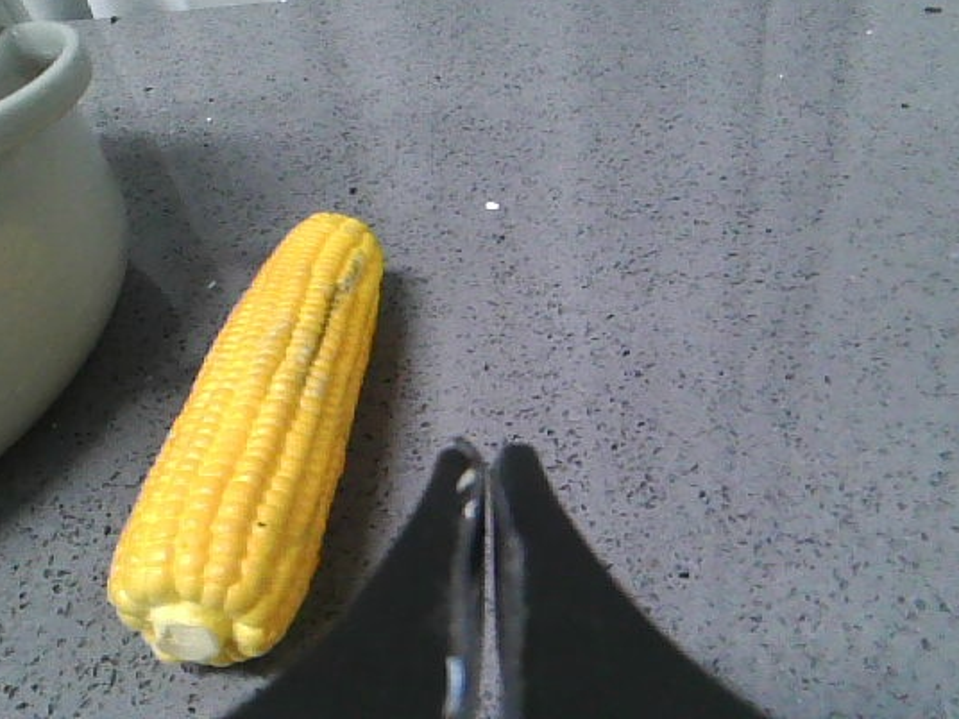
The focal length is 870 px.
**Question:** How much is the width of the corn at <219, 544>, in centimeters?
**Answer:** About 4.6 centimeters.

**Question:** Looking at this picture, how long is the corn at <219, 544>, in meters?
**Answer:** About 0.150 meters.

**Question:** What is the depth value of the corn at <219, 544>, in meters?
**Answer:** About 0.205 meters.

